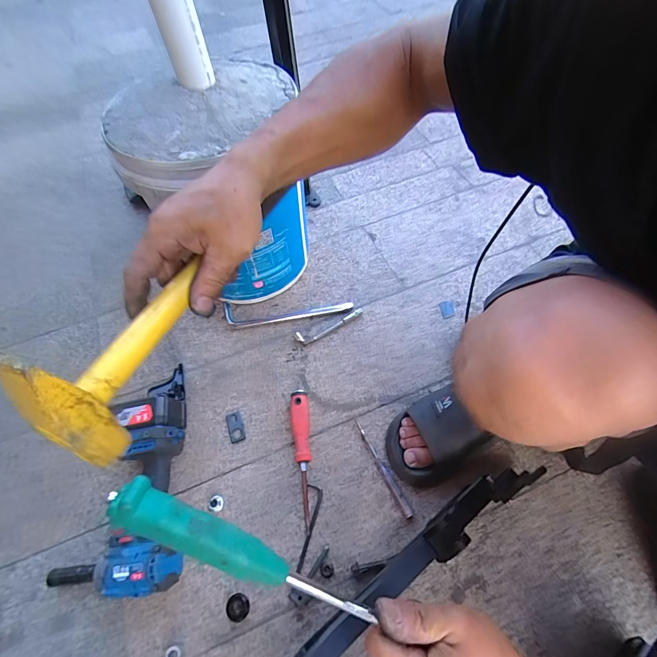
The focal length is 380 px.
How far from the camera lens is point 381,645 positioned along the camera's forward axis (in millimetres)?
257

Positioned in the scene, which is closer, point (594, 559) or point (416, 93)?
point (416, 93)

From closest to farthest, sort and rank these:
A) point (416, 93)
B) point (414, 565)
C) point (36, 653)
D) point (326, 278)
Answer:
point (416, 93) < point (414, 565) < point (36, 653) < point (326, 278)

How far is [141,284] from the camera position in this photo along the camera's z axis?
271 millimetres

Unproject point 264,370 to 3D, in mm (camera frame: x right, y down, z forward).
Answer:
(-114, 75, 675)

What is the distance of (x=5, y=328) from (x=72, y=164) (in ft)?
1.621

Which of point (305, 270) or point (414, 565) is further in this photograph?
point (305, 270)

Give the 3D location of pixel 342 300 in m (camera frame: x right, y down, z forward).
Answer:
(0.027, -0.055, 0.753)

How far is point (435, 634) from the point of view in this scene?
0.256m

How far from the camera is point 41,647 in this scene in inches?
19.14

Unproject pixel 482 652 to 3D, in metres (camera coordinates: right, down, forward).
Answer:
(0.102, 0.214, 0.249)

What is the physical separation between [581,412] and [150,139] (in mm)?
548

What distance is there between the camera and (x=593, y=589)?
487 mm

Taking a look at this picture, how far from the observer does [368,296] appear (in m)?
0.752

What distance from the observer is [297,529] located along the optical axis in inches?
21.40

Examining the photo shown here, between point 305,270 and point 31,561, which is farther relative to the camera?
point 305,270

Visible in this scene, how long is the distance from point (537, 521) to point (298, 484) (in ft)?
1.130

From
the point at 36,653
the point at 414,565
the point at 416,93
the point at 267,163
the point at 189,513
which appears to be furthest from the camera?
the point at 36,653

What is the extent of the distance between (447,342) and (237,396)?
15.22 inches

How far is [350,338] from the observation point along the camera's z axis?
0.702 meters

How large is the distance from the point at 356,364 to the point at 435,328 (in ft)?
0.541

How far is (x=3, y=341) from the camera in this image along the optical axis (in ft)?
2.395

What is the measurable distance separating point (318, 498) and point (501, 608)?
27.0cm
